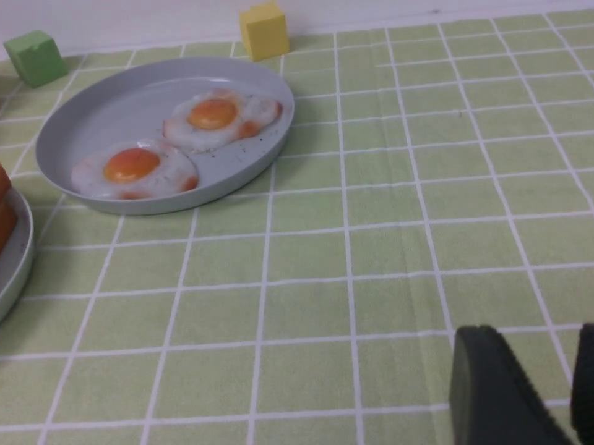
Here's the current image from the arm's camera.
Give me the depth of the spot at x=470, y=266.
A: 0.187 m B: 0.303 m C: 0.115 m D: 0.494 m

B: 0.303 m

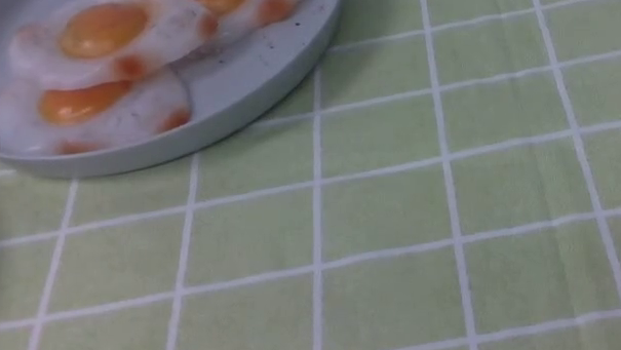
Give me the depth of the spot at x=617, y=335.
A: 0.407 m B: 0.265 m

B: 0.265 m

